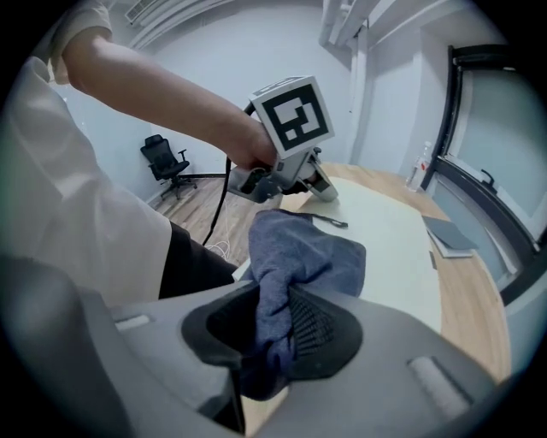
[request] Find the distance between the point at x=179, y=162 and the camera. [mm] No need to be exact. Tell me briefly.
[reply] 1909 mm from the camera.
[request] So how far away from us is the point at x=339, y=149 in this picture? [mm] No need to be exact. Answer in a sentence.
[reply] It's 1538 mm away.
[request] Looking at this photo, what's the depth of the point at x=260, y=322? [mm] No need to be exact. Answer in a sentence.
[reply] It's about 87 mm away.
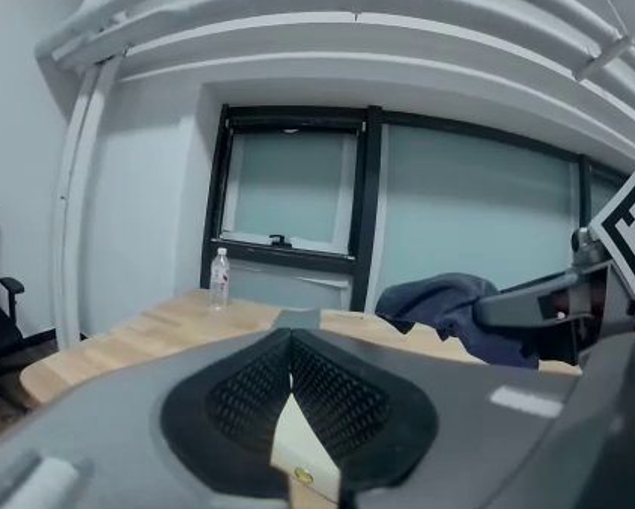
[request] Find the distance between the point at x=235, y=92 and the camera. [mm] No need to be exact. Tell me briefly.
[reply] 1024 mm from the camera.
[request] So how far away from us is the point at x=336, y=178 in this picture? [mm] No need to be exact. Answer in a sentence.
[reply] It's 1275 mm away.
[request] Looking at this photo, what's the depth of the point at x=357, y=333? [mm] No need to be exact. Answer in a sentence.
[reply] It's about 789 mm away.
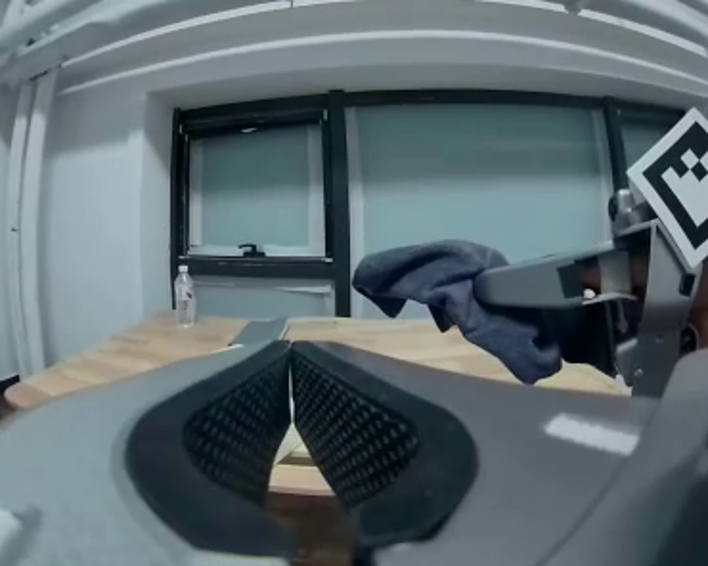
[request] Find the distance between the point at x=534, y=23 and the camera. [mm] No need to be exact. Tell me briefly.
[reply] 955 mm from the camera.
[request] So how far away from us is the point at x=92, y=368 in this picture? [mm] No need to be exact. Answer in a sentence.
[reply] It's 598 mm away.
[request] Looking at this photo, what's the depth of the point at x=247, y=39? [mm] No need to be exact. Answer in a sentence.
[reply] It's about 946 mm away.
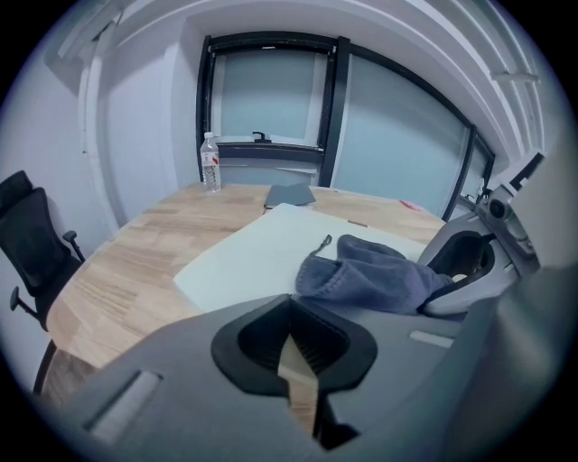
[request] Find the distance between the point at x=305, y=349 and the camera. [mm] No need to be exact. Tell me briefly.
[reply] 82 mm from the camera.
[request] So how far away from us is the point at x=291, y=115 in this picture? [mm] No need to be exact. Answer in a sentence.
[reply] It's 778 mm away.
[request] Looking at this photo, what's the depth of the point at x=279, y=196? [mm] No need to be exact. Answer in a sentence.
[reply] It's about 457 mm away.
